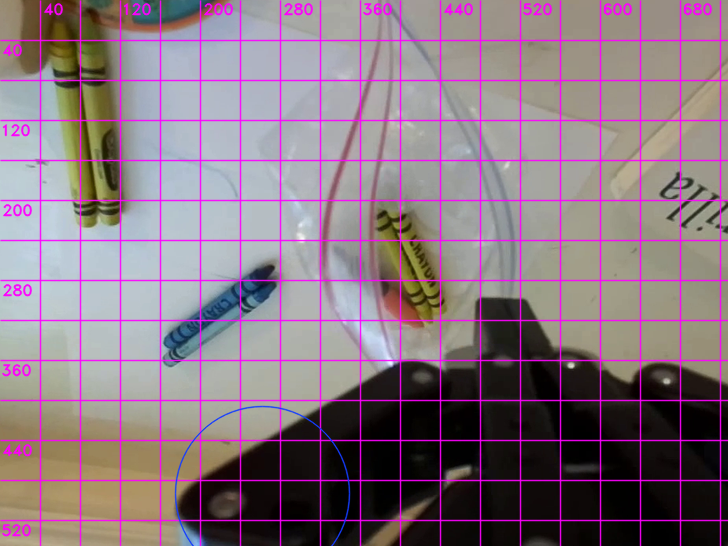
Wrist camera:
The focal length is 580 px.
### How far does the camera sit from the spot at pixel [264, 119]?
The spot at pixel [264, 119] appears at a camera distance of 9.0 in.

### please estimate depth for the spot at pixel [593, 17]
Looking through the camera, the spot at pixel [593, 17] is about 7.7 in away.

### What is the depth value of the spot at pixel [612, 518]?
The estimated depth of the spot at pixel [612, 518] from the camera is 3.3 in.

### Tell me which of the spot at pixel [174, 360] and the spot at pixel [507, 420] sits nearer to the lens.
Looking at the spot at pixel [174, 360] and the spot at pixel [507, 420], what sits nearer the lens is the spot at pixel [507, 420].

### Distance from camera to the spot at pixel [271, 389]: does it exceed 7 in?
Yes

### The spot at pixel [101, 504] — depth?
From the viewpoint of this photo, the spot at pixel [101, 504] is 15.6 in away.

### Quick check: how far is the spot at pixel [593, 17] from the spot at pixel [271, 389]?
A straight line from the spot at pixel [593, 17] to the spot at pixel [271, 389] would be 10.2 in long.

